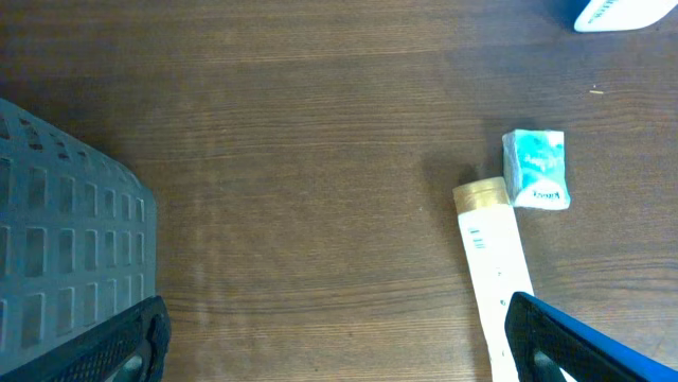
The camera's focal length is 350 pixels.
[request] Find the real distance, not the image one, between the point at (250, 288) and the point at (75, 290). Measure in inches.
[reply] Estimated: 6 in.
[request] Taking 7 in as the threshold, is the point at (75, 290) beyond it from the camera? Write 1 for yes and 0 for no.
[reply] 1
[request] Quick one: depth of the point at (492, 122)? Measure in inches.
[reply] Its depth is about 14 in.
